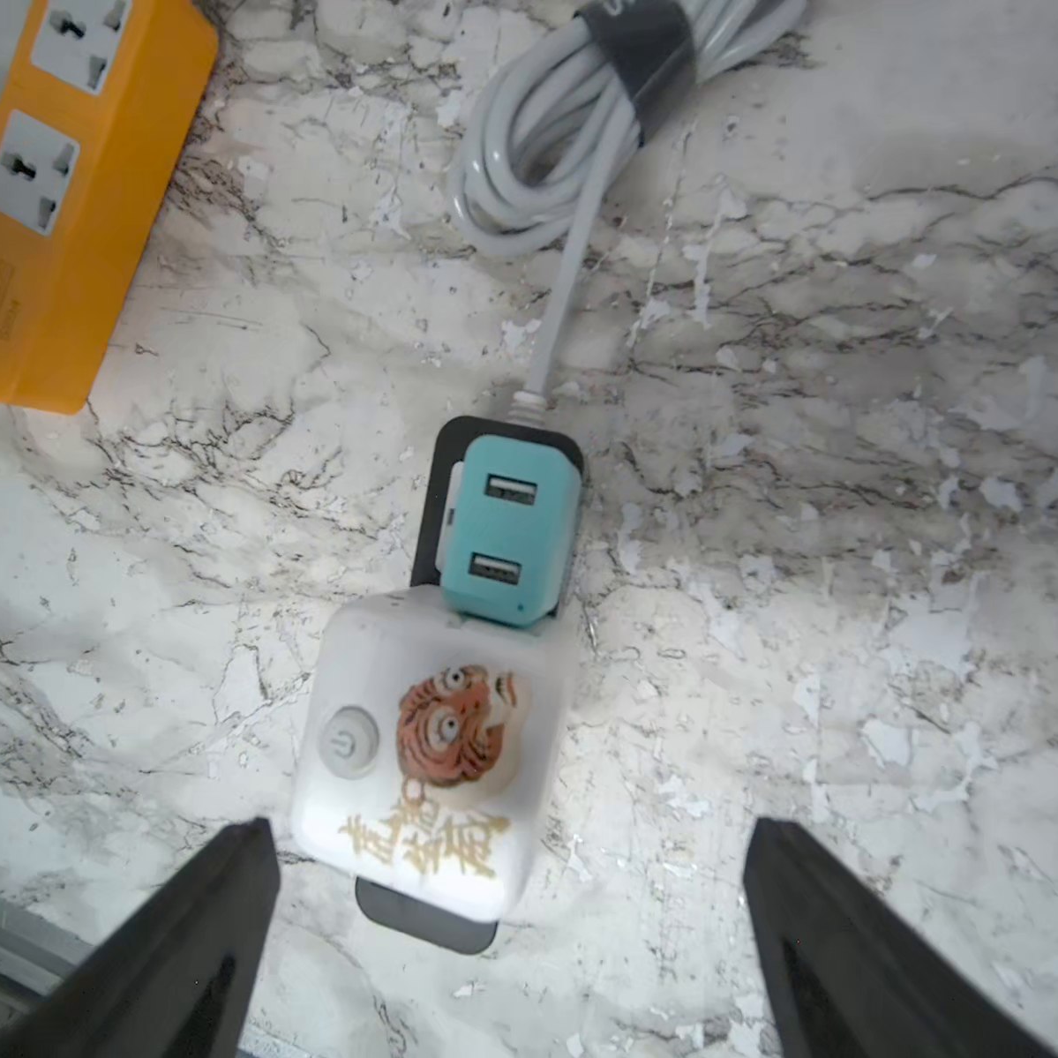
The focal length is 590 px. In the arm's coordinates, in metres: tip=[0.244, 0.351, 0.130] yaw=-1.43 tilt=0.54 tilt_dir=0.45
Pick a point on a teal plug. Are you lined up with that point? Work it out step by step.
Teal plug: at (521, 483)
Spot straight below the gripper: (507, 834)
Error right in the picture ≈ -0.003 m
Error up in the picture ≈ 0.062 m
Picture right, in the arm's axes = (cos(yaw), sin(yaw)) = (cos(-1.43), sin(-1.43)) = (0.140, -0.990)
Picture up, in the arm's axes = (-sin(yaw), cos(yaw)) = (0.990, 0.140)
Move = error right · picture right + error up · picture up = -0.003 · (0.140, -0.990) + 0.062 · (0.990, 0.140) = (0.061, 0.012) m
New position = tip + move = (0.244, 0.351) + (0.061, 0.012) = (0.305, 0.363) m
Distance to move = √(0.061² + 0.012²) = 0.062 m
Lined up (within 0.02 m)? 0.062 ≥ 0.02, so no
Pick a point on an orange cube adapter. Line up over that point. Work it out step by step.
Orange cube adapter: at (109, 75)
Spot straight below the gripper: (507, 834)
Error right in the picture ≈ -0.157 m
Error up in the picture ≈ 0.203 m
Picture right, in the arm's axes = (cos(yaw), sin(yaw)) = (cos(-1.43), sin(-1.43)) = (0.140, -0.990)
Picture up, in the arm's axes = (-sin(yaw), cos(yaw)) = (0.990, 0.140)
Move = error right · picture right + error up · picture up = -0.157 · (0.140, -0.990) + 0.203 · (0.990, 0.140) = (0.179, 0.184) m
New position = tip + move = (0.244, 0.351) + (0.179, 0.184) = (0.423, 0.535) m
Distance to move = √(0.179² + 0.184²) = 0.257 m
Lined up before the move (within 0.02 m)? 0.257 ≥ 0.02, so no
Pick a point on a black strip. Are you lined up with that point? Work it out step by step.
Black strip: at (656, 78)
Spot straight below the gripper: (507, 834)
Error right in the picture ≈ 0.031 m
Error up in the picture ≈ 0.178 m
Picture right, in the arm's axes = (cos(yaw), sin(yaw)) = (cos(-1.43), sin(-1.43)) = (0.140, -0.990)
Picture up, in the arm's axes = (-sin(yaw), cos(yaw)) = (0.990, 0.140)
Move = error right · picture right + error up · picture up = 0.031 · (0.140, -0.990) + 0.178 · (0.990, 0.140) = (0.181, -0.006) m
New position = tip + move = (0.244, 0.351) + (0.181, -0.006) = (0.425, 0.345) m
Distance to move = √(0.181² + (-0.006)²) = 0.181 m
Lined up (within 0.02 m)? 0.181 ≥ 0.02, so no
